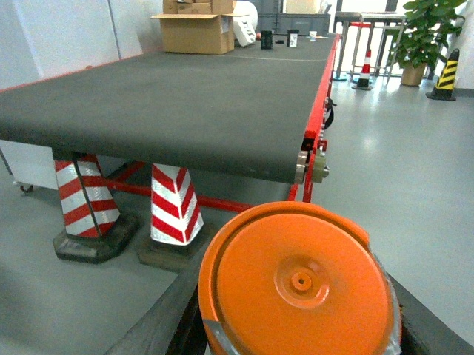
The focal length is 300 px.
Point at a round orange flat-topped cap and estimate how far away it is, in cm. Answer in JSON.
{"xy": [293, 282], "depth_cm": 6.5}
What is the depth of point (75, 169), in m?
1.31
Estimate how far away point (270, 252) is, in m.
0.07
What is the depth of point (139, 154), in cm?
84.8
